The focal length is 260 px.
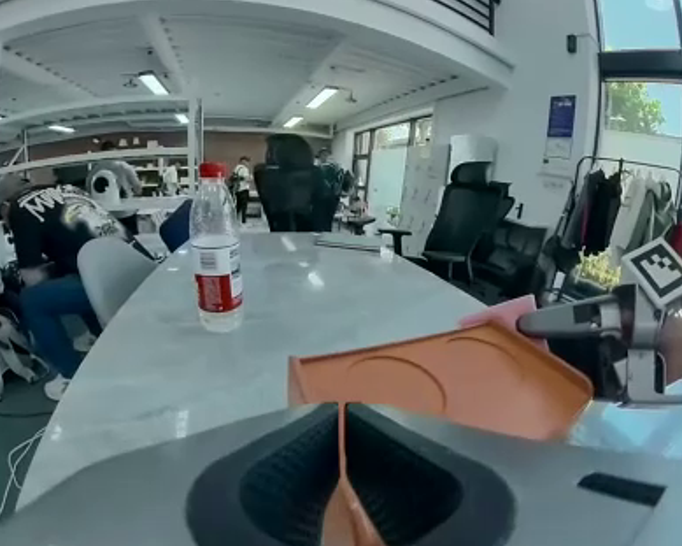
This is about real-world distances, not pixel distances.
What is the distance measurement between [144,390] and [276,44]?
373.1 cm

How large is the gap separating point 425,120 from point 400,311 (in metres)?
4.52

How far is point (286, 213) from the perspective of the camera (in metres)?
1.36

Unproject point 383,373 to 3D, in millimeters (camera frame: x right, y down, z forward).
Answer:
(35, 83, 210)

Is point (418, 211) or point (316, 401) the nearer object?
point (316, 401)

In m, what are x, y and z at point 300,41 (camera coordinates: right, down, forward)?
(-0.461, -2.699, 2.498)

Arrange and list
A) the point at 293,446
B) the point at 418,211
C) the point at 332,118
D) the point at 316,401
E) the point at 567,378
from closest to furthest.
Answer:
the point at 293,446 → the point at 316,401 → the point at 567,378 → the point at 418,211 → the point at 332,118

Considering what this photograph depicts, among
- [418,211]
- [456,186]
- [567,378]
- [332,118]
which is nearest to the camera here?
[567,378]

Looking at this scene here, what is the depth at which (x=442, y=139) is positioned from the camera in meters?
3.57

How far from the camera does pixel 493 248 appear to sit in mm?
2780

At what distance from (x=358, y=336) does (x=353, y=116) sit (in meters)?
5.89

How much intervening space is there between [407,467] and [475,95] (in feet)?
13.63

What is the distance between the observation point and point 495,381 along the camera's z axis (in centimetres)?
20.3

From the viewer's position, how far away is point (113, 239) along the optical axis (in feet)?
2.00

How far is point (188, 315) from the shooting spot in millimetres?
389

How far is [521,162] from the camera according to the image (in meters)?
2.56

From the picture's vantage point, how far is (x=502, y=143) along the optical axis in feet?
8.96

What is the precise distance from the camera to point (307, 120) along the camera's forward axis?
16.996ft

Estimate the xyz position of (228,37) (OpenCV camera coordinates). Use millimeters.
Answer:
(-1271, -2697, 2310)

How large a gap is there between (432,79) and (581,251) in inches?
118.32

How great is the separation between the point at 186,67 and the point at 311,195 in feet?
11.76

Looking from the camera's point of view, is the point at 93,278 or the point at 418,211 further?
the point at 418,211

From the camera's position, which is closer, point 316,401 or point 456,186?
point 316,401
